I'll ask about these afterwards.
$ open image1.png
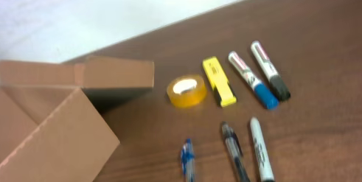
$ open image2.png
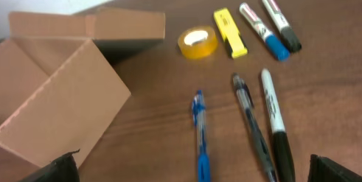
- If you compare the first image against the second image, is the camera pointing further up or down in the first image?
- Up.
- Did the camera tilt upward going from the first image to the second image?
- No.
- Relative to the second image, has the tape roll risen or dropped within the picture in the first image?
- Dropped.
